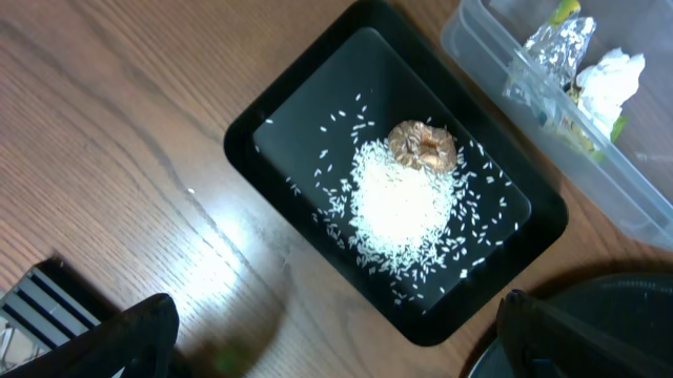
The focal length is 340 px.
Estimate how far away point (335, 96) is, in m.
0.32
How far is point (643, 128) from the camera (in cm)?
33.2
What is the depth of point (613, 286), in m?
0.35
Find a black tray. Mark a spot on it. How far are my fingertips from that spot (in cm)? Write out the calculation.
Where the fingertips would meet: pixel (335, 310), depth ≈ 9.5 cm
Black tray: pixel (370, 62), depth ≈ 31.6 cm
Forward = object depth − fingertip depth = 31.6 − 9.5 = 22.1 cm
Right of the fingertips ≈ 3.0 cm
Down from the fingertips ≈ -15.2 cm
Straight-line distance = √(forward² + right² + down²) = √(22.1² + 3.0² + (-15.2)²) = 27.0 cm
